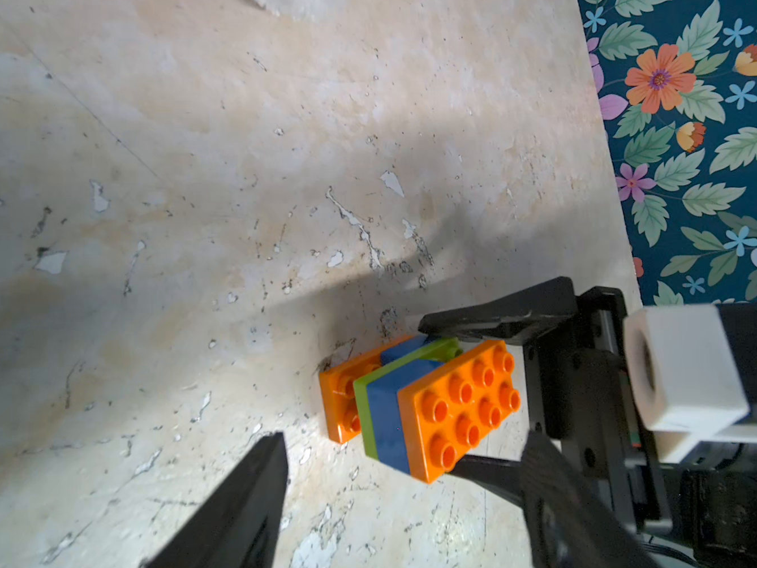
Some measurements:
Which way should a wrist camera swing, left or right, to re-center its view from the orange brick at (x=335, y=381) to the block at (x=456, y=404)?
right

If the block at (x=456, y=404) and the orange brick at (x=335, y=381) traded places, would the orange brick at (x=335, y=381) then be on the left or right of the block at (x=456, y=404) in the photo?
right

